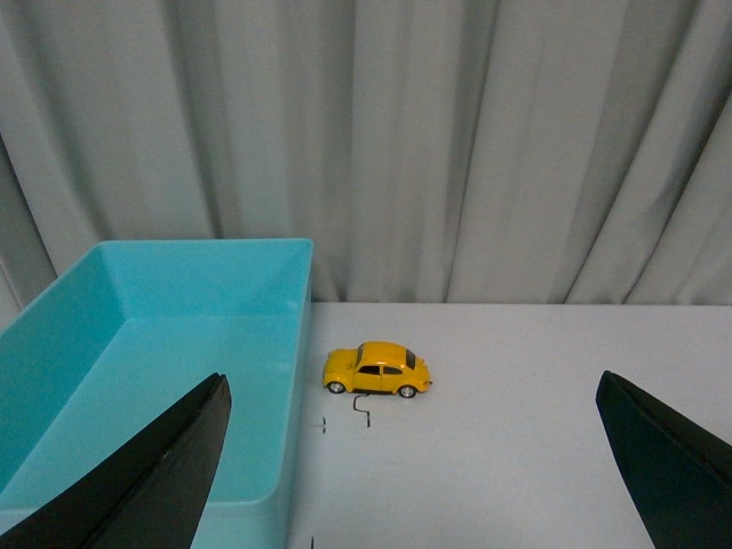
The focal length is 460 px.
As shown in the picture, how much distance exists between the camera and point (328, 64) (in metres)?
0.441

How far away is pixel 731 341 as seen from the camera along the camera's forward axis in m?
0.534

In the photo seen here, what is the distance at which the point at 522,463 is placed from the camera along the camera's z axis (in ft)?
1.281

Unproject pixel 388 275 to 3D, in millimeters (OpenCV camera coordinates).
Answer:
(28, -8, 573)

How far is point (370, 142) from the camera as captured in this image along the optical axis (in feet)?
1.526

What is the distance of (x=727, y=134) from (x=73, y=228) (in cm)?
70.8

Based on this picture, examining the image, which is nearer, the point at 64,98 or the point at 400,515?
the point at 400,515

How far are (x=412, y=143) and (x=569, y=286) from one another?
28.6cm

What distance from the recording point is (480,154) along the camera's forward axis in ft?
1.554

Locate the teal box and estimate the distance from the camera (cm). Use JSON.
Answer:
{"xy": [160, 343], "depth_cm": 50.9}

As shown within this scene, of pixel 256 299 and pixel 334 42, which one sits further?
pixel 256 299

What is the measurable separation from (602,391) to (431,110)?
0.404 metres

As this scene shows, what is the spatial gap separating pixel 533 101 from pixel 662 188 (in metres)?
0.188

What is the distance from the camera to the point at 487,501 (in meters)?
0.361

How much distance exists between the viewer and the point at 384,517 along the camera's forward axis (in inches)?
13.69

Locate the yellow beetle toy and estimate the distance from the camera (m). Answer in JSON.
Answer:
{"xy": [376, 368], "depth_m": 0.436}

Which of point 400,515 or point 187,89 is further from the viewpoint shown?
point 187,89

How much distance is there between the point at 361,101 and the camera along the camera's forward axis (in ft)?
1.450

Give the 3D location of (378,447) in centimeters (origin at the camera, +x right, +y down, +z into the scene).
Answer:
(1.1, 14.7, 40.1)
